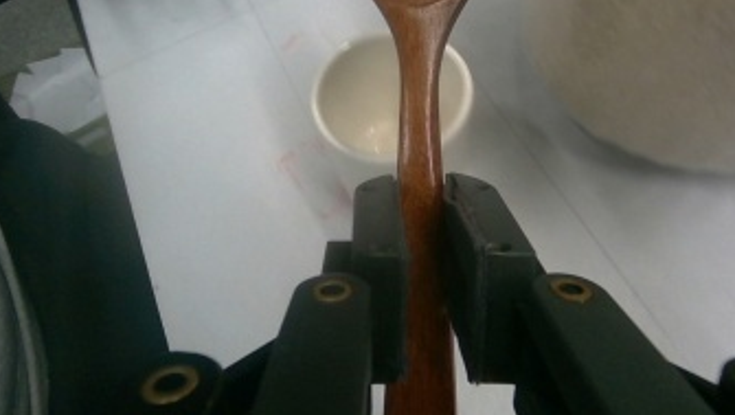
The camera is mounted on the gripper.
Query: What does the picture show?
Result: A dark gripper holds a brown wooden utensil above a white surface, with a small cream-coloured bowl or cup beneath it and a large pale object to the right.
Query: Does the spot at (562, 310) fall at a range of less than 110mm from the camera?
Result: Yes
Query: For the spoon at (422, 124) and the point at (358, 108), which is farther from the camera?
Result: The point at (358, 108) is further away.
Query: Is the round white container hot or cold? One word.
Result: Unknown
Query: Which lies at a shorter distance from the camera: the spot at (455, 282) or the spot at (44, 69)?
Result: The spot at (455, 282) is closer.
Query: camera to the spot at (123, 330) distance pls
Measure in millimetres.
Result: I'd estimate 305mm.
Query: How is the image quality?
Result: The image is somewhat soft and grainy, with dull, hazy lighting.
